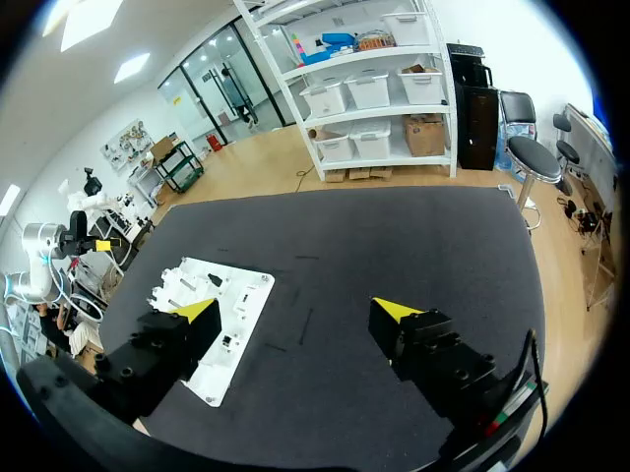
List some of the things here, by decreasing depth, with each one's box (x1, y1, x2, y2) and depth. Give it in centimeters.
- cardboard box: [150, 137, 173, 164]; 254.5 cm
- cardboard box: [325, 169, 346, 183]; 163.2 cm
- cardboard box: [348, 167, 370, 180]; 151.5 cm
- white plastic bin: [315, 123, 354, 162]; 143.4 cm
- cardboard box: [370, 166, 393, 179]; 142.1 cm
- white metal shelf: [321, 136, 451, 170]; 131.5 cm
- white plastic bin: [349, 119, 391, 160]; 126.7 cm
- white plastic bin: [299, 77, 347, 117]; 115.8 cm
- cardboard box: [404, 113, 445, 157]; 111.3 cm
- white metal shelf: [304, 96, 451, 127]; 103.6 cm
- white plastic bin: [345, 69, 390, 109]; 102.1 cm
- white plastic bin: [398, 69, 442, 104]; 86.9 cm
- white plastic board: [149, 258, 275, 407]; 34.7 cm

